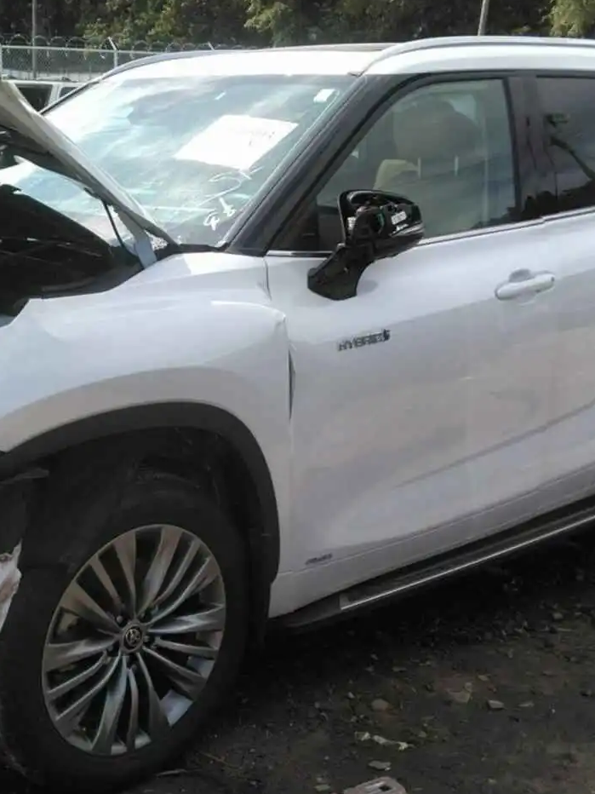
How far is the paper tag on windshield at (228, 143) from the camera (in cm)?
364.5
